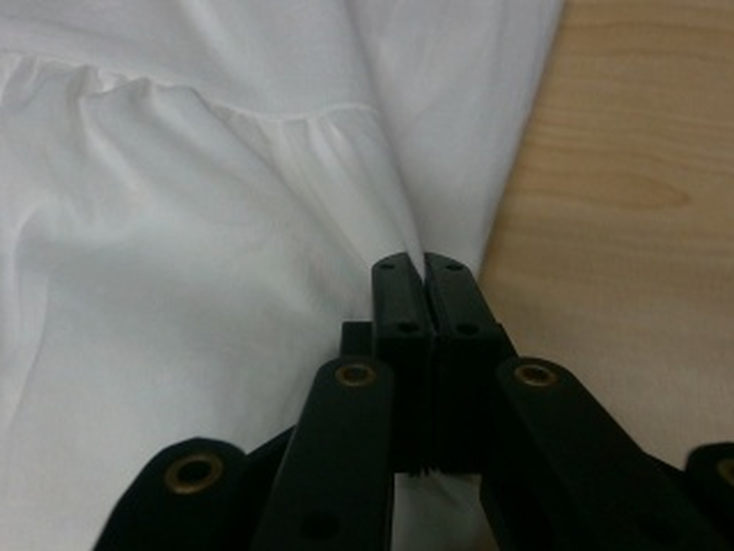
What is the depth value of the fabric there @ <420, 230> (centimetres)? 11.4 cm
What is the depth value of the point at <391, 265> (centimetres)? 9.7 cm
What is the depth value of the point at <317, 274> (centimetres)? 10.9 cm
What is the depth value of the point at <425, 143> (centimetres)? 12.6 cm
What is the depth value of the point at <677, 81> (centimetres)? 13.6 cm
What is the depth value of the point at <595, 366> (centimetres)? 10.4 cm
